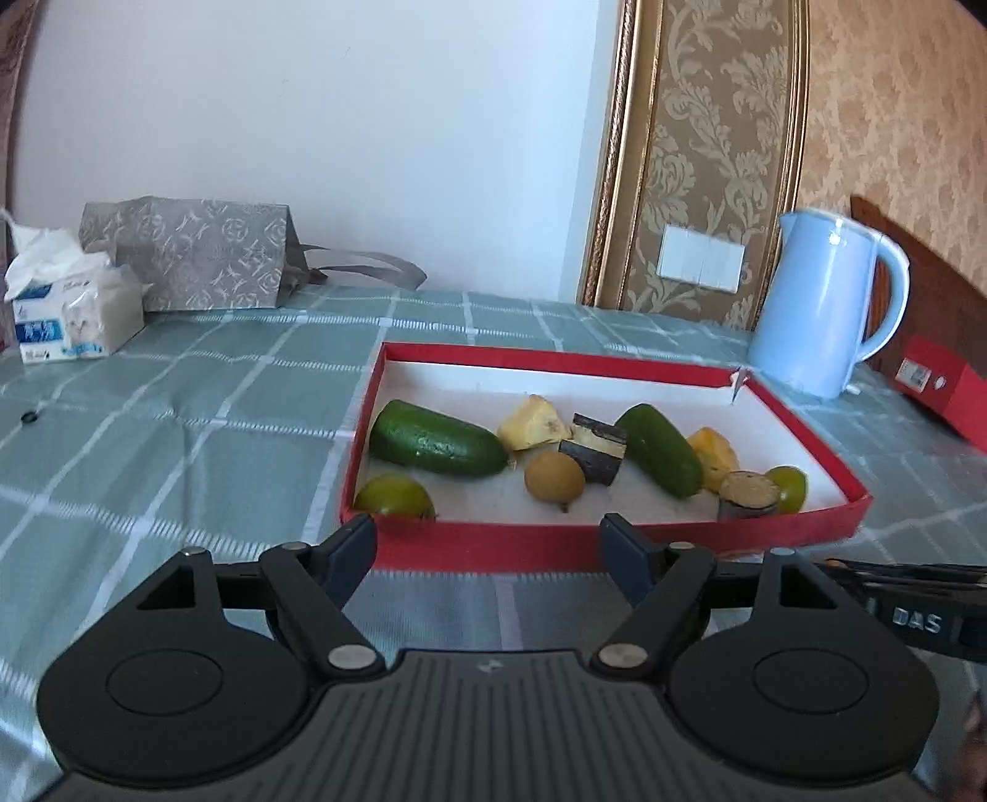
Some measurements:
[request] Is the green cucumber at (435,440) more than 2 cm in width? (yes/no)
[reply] yes
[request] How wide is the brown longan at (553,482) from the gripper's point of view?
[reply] 3.3 cm
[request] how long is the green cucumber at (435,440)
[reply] 7.3 cm
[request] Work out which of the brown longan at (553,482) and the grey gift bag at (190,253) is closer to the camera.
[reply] the brown longan
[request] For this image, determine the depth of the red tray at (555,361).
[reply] 35.3 cm
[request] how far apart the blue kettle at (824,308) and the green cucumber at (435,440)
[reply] 51.3 cm
